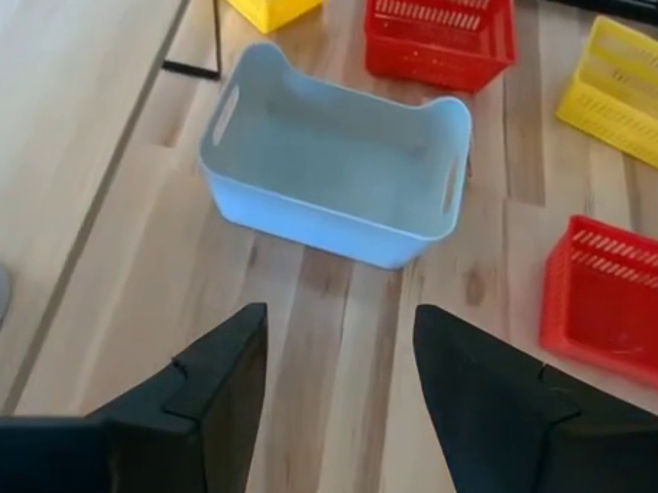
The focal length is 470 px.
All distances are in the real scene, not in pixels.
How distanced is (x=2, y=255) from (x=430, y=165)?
346 millimetres

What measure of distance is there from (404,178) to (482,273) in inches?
4.44

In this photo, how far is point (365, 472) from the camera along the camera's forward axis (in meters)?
0.341

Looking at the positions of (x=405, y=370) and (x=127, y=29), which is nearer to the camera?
(x=127, y=29)

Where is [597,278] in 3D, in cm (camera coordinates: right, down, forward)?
(24.5, 2.9, 43.7)

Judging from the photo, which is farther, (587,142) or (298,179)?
(587,142)

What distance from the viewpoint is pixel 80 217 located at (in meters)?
0.235

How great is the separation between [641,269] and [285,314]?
31.6 centimetres

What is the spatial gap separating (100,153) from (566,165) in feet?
1.435

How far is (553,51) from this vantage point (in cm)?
55.5

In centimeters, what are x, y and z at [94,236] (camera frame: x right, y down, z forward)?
(-19.3, -0.8, 37.6)

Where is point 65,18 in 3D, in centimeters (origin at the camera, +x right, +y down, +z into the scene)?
(-16.9, -14.7, 29.0)

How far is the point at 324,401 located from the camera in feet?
1.168

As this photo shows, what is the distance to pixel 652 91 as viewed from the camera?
0.546 m

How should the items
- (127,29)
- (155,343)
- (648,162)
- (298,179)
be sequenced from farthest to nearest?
1. (648,162)
2. (298,179)
3. (155,343)
4. (127,29)

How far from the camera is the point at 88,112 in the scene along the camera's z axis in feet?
0.861

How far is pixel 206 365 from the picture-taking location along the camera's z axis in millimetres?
73

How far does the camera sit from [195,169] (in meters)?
0.416

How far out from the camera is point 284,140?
0.442 metres

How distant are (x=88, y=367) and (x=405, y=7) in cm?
48.0

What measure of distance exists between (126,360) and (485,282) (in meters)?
0.303

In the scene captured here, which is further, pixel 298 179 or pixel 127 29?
pixel 298 179

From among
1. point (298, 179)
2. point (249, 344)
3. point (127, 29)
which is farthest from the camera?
point (298, 179)
